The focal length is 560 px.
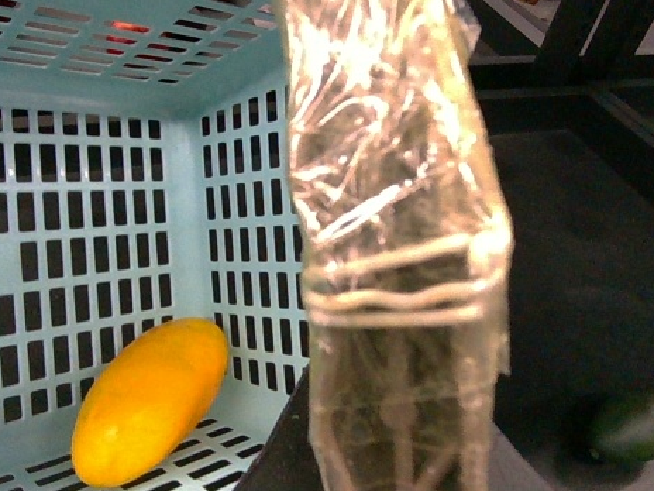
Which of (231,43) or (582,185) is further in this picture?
(582,185)

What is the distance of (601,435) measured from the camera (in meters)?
0.52

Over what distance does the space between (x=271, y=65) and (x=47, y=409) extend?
0.730ft

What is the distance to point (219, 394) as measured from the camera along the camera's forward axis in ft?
1.10

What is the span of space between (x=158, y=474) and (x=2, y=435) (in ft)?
0.29

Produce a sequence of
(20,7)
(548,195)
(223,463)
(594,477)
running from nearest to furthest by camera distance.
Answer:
(20,7), (223,463), (594,477), (548,195)

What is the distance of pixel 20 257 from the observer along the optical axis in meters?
0.30

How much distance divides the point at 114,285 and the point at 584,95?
93.2 cm

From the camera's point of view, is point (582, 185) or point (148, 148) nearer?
point (148, 148)

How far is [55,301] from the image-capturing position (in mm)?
317

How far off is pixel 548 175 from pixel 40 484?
0.82 meters

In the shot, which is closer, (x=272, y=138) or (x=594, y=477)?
(x=272, y=138)

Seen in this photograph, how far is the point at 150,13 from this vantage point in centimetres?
22.8

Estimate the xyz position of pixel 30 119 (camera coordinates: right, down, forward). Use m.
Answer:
(-0.158, -0.067, 0.291)

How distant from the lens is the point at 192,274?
352mm

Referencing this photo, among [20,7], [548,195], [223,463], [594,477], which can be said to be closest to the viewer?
[20,7]

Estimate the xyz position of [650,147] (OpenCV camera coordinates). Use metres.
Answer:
(0.506, -0.154, 0.881)

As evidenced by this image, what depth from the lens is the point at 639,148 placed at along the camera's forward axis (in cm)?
90.1

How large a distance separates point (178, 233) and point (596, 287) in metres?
0.57

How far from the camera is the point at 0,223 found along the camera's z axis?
30.0 cm

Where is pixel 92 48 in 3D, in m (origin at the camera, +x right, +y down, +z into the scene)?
(-0.112, -0.094, 0.260)

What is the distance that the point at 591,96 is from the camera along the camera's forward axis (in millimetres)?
988

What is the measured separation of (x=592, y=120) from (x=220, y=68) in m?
0.87
